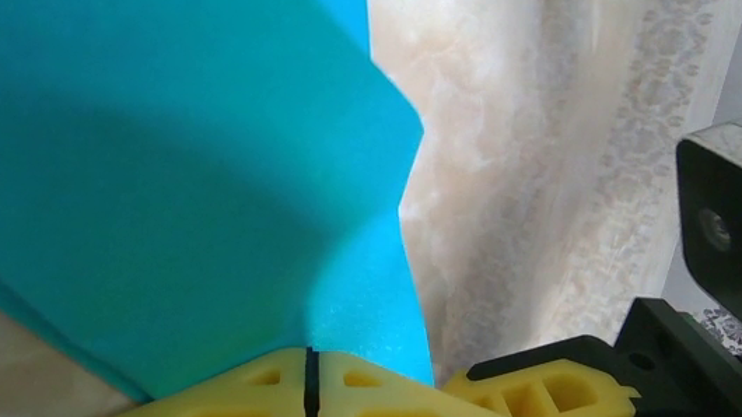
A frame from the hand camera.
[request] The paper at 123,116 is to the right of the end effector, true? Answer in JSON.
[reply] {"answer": false}
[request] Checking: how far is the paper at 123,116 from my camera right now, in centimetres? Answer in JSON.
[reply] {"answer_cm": 6.2}
